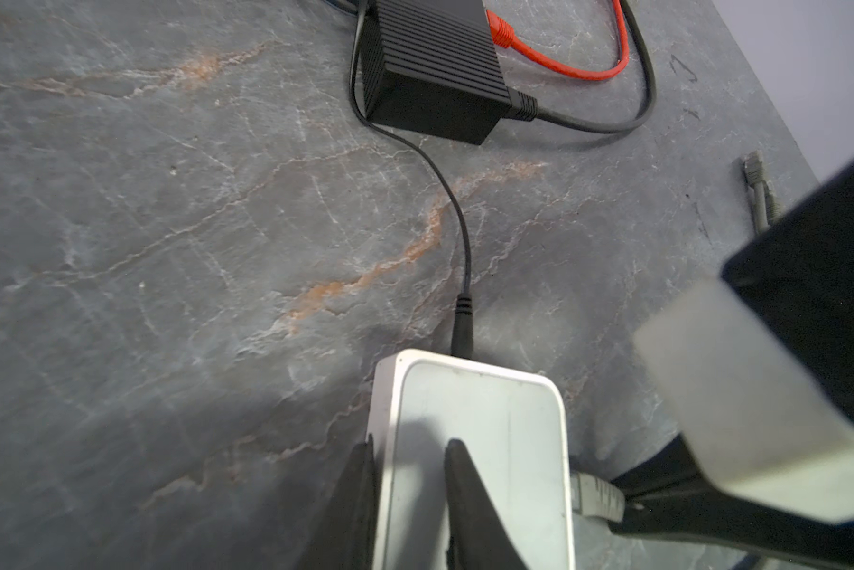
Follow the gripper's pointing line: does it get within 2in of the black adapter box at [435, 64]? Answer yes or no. no
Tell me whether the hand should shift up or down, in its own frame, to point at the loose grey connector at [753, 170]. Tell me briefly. Move up.
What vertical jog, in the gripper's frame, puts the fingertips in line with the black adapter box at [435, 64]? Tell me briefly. The gripper should go 4.1in up.
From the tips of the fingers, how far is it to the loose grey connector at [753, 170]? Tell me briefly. 17.1in from the fingertips.
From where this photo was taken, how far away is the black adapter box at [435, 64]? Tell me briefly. 5.7in.
